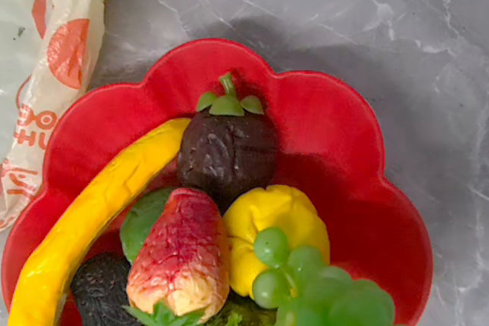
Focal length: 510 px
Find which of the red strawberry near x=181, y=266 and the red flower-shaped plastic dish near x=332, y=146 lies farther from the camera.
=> Looks like the red flower-shaped plastic dish.
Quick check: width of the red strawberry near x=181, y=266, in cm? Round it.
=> 4 cm, roughly.
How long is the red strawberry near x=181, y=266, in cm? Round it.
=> Looks like 6 cm.
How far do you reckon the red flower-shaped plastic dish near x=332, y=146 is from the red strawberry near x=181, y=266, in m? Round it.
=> Estimated: 0.12 m.
